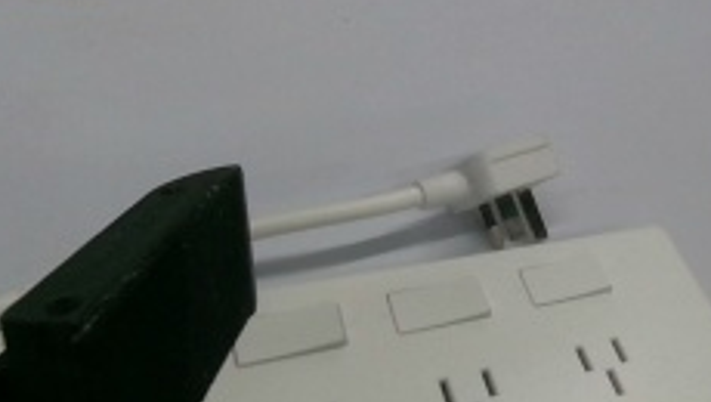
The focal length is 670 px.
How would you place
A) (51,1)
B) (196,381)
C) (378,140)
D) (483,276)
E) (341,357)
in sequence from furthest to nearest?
(51,1), (378,140), (483,276), (341,357), (196,381)

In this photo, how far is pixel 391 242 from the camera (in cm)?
24.6

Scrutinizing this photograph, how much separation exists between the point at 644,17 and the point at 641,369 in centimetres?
24.2

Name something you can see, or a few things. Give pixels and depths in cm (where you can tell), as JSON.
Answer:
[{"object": "white cable", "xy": [341, 205]}, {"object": "white plug", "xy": [508, 183], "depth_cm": 22.8}, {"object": "power strip", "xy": [477, 388], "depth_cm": 18.7}]

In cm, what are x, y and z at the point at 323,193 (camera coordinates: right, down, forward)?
(-1.1, -0.3, 25.7)

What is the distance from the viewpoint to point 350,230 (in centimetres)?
24.8

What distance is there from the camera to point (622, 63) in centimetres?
33.1

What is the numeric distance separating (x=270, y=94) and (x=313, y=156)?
0.124ft

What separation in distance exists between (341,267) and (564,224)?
9.0cm

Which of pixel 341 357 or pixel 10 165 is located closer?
pixel 341 357

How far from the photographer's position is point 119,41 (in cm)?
29.7

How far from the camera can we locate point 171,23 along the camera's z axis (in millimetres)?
308

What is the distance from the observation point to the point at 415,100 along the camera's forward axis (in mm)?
295

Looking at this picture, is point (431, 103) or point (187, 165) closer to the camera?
point (187, 165)

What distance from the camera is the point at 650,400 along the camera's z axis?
189 mm

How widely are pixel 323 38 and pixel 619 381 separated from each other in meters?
0.20

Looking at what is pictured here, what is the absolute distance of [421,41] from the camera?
322 millimetres

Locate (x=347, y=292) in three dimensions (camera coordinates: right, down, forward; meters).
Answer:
(-0.001, 0.027, 0.202)
